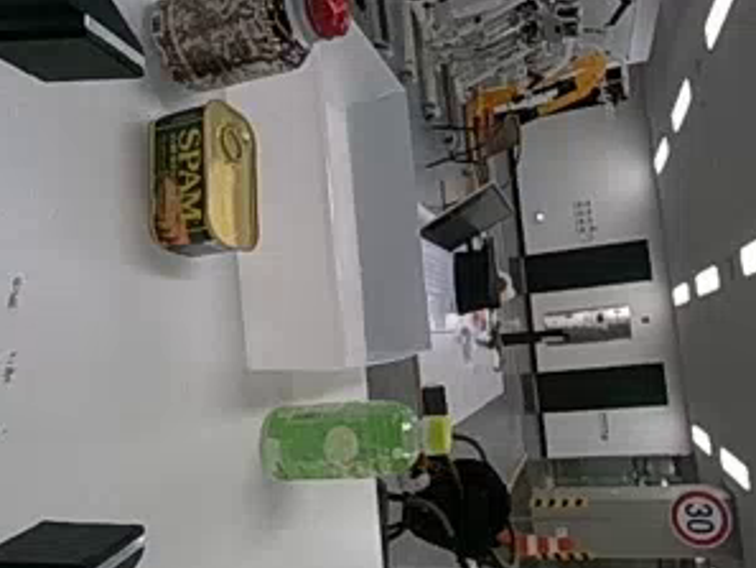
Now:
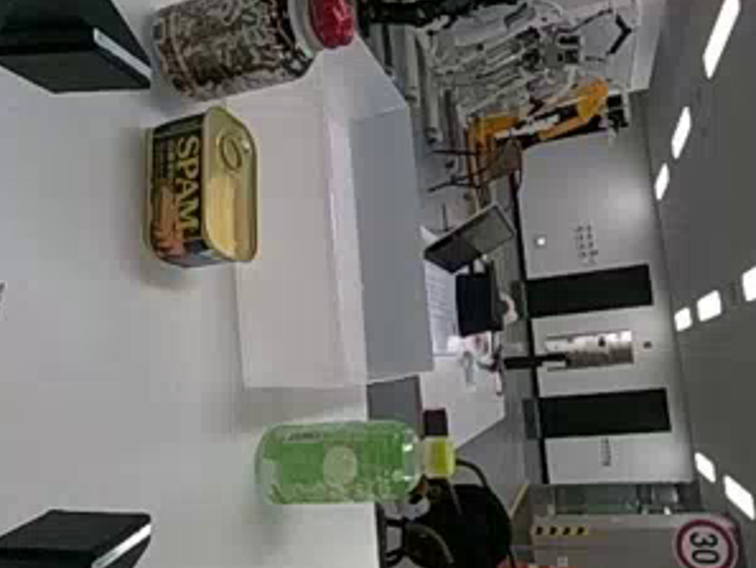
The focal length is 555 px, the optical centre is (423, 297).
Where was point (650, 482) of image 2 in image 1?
[647, 455]
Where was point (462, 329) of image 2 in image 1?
[459, 307]
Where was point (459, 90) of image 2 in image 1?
[457, 64]
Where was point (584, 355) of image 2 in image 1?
[582, 330]
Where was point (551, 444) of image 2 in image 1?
[549, 418]
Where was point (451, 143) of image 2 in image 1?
[449, 118]
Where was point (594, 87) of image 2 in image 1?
[593, 60]
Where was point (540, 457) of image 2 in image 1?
[539, 431]
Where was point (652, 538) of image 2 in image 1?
[648, 509]
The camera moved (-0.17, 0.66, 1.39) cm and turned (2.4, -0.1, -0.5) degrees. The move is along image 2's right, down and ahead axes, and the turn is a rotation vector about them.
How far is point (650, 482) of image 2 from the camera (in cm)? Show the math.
Same point in image 1: (647, 455)
Lens distortion: small
Without the rotation = (647, 455) rotated by (-2.4, 0.1, 0.5) degrees = (650, 483)
Disparity in y = 483 - 482 = 1 px, too small to triangulate
Depth by eye ≈ 756.4 cm
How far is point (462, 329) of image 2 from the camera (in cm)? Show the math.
Same point in image 1: (459, 307)
Lens distortion: small
Without the rotation = (459, 307) rotated by (-2.4, 0.1, 0.5) degrees = (460, 331)
Disparity in x = 460 - 462 = -2 px, too small to triangulate
Depth by eye ≈ 170.9 cm
